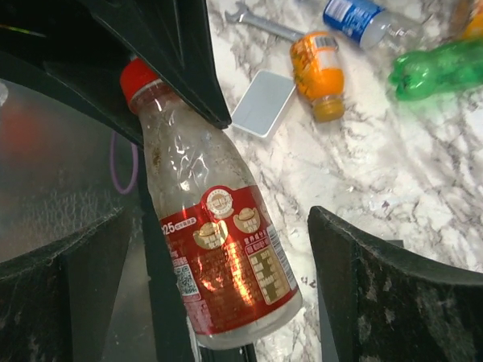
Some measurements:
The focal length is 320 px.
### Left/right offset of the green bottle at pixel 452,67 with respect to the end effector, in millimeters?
271 mm to the right

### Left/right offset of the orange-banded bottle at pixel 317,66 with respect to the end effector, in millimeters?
123 mm to the right

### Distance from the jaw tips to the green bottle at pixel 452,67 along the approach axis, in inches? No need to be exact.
10 in

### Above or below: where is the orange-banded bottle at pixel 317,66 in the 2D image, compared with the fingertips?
above

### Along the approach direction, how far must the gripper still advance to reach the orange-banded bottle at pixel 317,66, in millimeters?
296 mm

